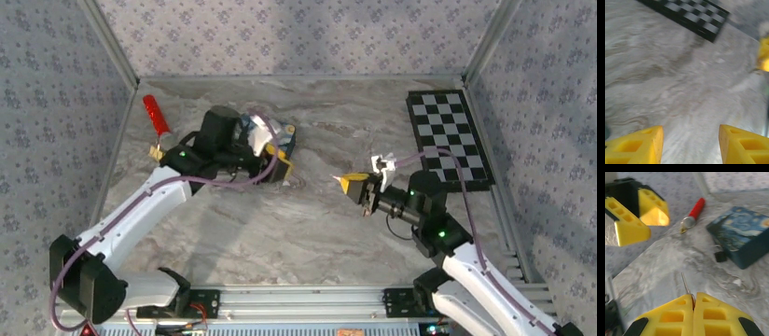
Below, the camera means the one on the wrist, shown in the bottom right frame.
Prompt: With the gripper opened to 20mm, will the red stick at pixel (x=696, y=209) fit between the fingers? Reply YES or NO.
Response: NO

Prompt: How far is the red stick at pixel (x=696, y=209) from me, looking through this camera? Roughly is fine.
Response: 72cm

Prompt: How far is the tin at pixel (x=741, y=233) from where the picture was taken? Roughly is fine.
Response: 36cm

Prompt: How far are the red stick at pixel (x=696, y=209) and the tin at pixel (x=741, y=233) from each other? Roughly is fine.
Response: 40cm

